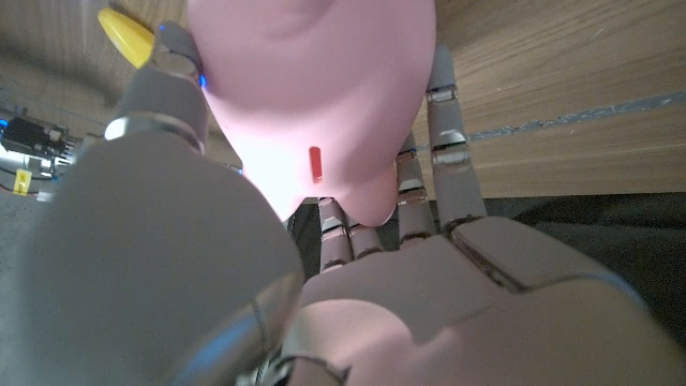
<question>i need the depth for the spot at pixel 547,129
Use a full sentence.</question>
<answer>The spot at pixel 547,129 has a depth from the camera of 26.6 cm.</answer>
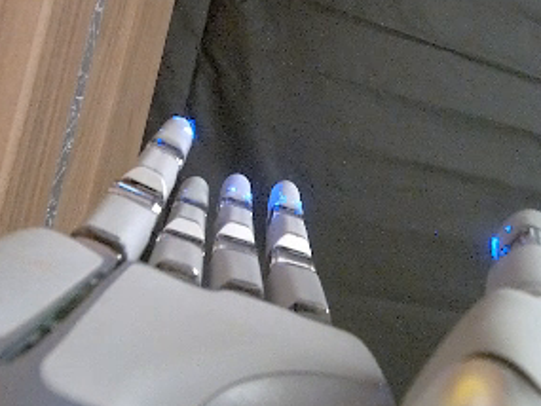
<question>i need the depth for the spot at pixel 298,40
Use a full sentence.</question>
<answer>The spot at pixel 298,40 has a depth from the camera of 61.8 cm.</answer>
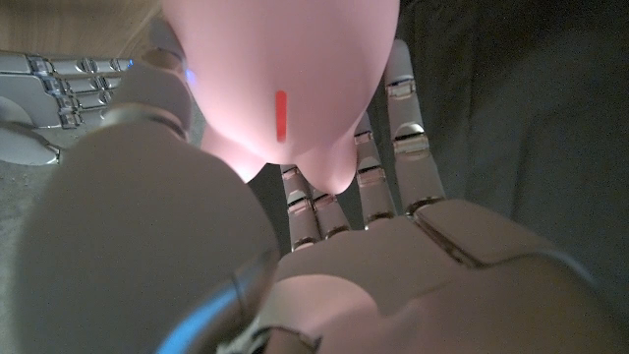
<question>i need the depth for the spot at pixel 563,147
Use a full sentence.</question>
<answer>The spot at pixel 563,147 has a depth from the camera of 39.5 cm.</answer>
